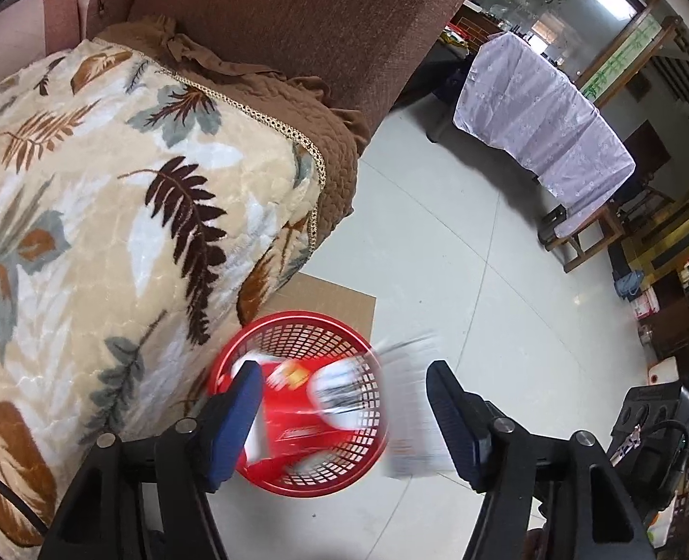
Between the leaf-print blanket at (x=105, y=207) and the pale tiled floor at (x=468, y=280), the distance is 100.9 cm.
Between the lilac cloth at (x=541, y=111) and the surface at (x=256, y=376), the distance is 152.4 cm.
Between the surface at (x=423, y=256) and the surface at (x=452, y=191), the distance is 47.1 cm.
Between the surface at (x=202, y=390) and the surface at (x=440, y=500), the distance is 64.9 cm.
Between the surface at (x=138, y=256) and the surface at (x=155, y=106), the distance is 20.9 cm.
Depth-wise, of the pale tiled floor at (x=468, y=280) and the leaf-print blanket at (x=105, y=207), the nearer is the leaf-print blanket.
